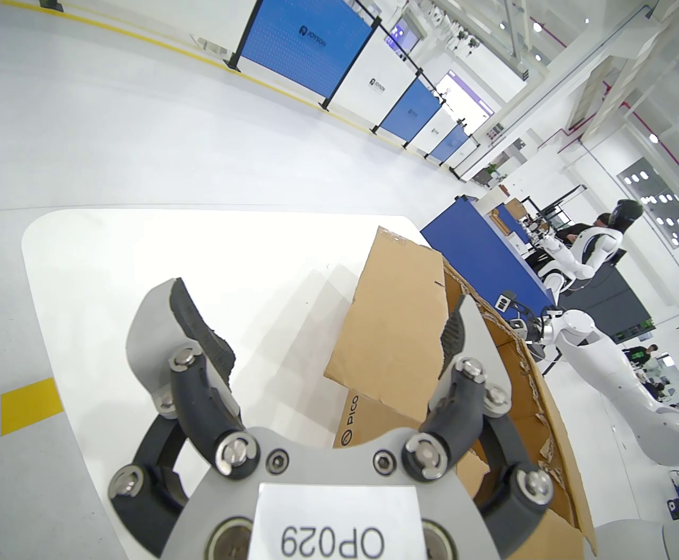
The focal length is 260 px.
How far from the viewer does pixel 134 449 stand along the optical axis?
195mm

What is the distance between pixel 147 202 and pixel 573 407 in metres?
4.765

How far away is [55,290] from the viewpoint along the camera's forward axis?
21.7 centimetres

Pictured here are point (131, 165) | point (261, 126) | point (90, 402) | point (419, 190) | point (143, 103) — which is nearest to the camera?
point (90, 402)

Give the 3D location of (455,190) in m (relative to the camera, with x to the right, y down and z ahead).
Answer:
(2.750, -2.057, 5.446)

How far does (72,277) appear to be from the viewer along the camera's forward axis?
0.758 ft

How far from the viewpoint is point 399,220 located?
35.07 inches

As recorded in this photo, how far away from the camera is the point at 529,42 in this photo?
171.71 inches

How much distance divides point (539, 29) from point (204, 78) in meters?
6.437

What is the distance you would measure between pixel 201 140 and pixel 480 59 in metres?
6.797

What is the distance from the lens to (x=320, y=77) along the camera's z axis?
2.906 metres

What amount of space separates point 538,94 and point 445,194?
9.103ft

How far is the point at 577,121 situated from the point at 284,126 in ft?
23.692

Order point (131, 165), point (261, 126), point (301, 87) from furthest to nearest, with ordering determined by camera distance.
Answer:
1. point (301, 87)
2. point (261, 126)
3. point (131, 165)

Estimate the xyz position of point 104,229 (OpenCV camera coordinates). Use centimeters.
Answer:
(-25.2, -6.2, 27.3)

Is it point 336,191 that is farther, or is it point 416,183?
point 416,183

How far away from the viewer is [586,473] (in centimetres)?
224.1

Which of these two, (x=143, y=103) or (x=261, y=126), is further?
(x=261, y=126)

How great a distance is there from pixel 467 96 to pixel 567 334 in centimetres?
692.3

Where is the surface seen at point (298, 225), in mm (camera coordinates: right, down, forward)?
(-60, -117, 500)

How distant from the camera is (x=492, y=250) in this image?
3.541ft

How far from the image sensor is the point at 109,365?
0.215m
